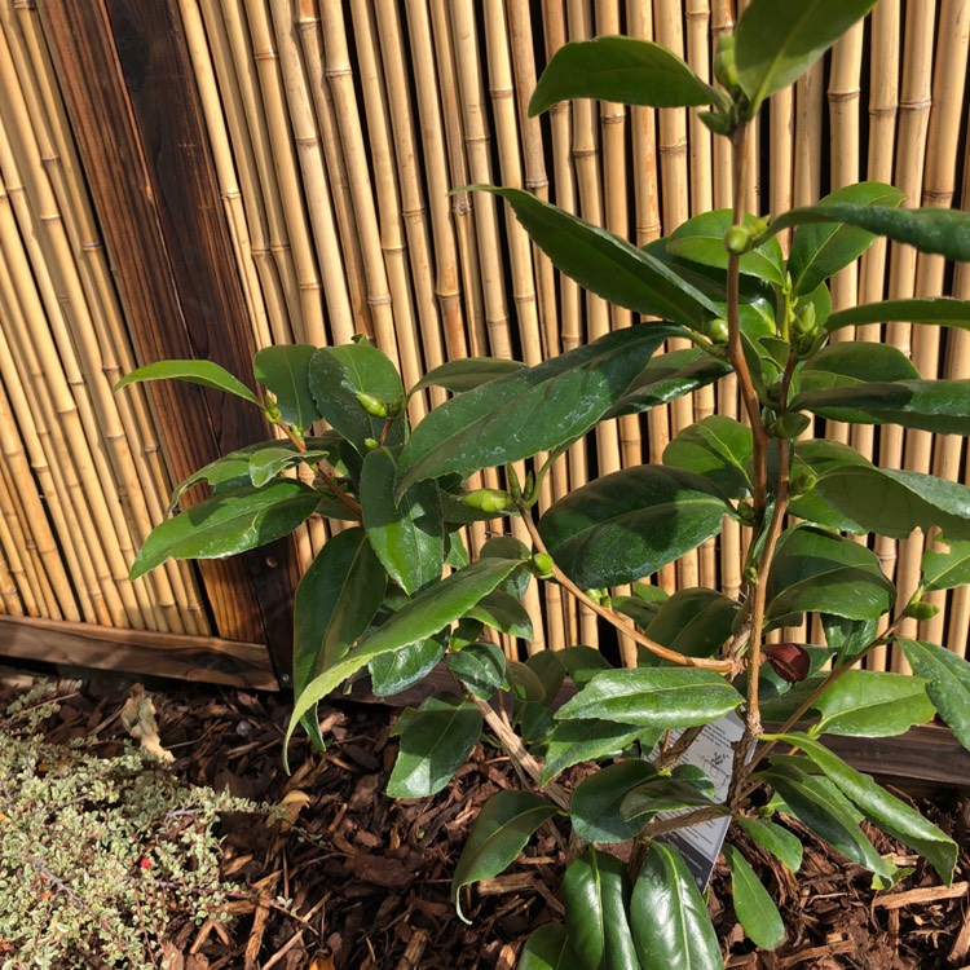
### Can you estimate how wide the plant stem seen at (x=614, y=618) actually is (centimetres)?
0.4 centimetres

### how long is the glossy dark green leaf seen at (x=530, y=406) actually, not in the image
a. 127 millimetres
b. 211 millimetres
a

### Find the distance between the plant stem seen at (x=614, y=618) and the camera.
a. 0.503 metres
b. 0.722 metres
b

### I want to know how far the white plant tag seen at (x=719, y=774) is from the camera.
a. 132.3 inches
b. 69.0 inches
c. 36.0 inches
c

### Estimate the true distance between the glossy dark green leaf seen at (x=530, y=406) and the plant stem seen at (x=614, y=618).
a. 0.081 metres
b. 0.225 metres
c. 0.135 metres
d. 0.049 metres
c

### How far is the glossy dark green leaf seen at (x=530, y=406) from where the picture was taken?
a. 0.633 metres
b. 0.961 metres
a

